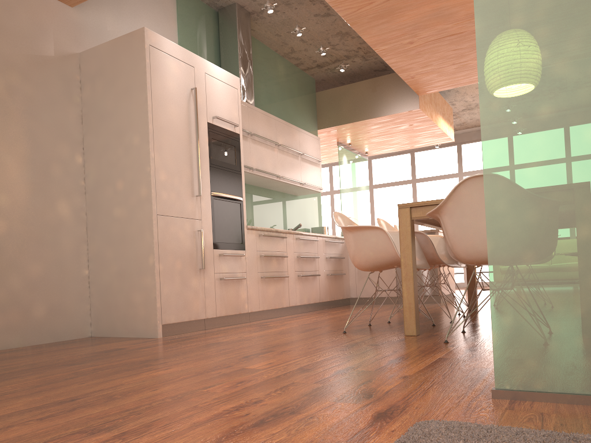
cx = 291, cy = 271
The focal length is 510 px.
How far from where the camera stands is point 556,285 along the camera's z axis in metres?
1.43

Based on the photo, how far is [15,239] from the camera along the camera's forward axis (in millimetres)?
3541

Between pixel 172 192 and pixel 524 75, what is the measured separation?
290 cm

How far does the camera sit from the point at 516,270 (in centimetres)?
148

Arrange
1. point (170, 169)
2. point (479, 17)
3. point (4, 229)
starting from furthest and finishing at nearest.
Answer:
point (170, 169)
point (4, 229)
point (479, 17)

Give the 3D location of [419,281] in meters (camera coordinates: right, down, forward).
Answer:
(1.57, 0.13, 6.25)

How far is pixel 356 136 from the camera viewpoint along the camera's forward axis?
819 cm

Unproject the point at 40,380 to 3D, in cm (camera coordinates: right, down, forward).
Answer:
(-108, 47, 219)

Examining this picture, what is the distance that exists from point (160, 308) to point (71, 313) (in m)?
0.75

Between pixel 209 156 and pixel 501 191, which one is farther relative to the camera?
pixel 209 156

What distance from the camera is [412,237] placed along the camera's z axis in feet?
10.3

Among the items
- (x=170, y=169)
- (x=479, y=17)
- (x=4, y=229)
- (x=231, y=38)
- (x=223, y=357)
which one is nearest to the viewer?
(x=479, y=17)

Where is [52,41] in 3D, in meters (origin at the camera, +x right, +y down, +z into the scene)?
(-1.82, -1.75, 3.88)

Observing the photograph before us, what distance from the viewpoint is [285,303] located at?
5.28 metres

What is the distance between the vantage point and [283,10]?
571 cm

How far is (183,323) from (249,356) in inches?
58.4

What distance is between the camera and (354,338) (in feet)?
10.2

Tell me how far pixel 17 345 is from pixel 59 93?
192 cm

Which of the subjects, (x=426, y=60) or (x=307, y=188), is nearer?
(x=426, y=60)

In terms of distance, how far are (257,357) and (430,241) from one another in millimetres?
1843

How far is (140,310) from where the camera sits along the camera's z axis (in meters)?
3.77

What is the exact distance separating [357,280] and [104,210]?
11.9ft

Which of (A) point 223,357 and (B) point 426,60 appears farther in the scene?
(B) point 426,60
